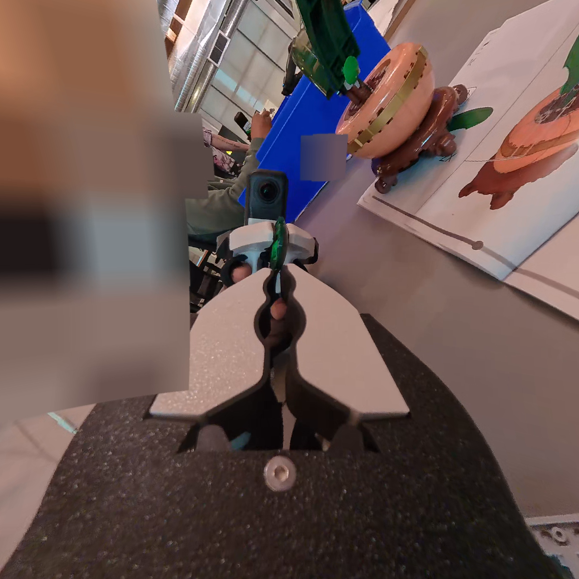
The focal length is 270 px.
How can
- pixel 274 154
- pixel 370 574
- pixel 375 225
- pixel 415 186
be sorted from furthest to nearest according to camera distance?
pixel 274 154 > pixel 375 225 > pixel 415 186 > pixel 370 574

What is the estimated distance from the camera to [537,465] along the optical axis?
9.0 cm

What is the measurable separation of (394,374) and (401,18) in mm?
744

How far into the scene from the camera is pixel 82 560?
0.039 m

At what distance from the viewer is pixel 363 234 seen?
0.852 feet

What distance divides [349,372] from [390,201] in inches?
8.41

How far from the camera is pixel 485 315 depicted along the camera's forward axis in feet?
0.420

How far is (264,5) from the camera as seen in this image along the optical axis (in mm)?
4930

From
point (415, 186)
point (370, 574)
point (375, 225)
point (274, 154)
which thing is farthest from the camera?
point (274, 154)

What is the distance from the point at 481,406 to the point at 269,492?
10.6 centimetres

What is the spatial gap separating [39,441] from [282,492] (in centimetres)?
24.4

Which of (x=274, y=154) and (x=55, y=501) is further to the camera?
(x=274, y=154)

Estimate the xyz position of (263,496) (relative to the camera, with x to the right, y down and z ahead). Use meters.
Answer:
(-0.004, 0.036, 0.046)

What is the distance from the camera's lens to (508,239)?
12.6 cm

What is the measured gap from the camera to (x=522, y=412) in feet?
0.328

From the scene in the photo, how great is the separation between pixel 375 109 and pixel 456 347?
0.168 meters

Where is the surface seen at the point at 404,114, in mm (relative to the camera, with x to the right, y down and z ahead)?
(82, -125, 191)

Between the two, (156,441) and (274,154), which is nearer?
(156,441)

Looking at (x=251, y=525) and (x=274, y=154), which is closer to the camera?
(x=251, y=525)

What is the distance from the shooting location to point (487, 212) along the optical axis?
140 millimetres

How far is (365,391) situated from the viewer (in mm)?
69

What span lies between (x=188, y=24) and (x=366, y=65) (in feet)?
19.727

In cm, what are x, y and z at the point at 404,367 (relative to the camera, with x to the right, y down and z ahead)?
(3.3, 2.2, 7.6)
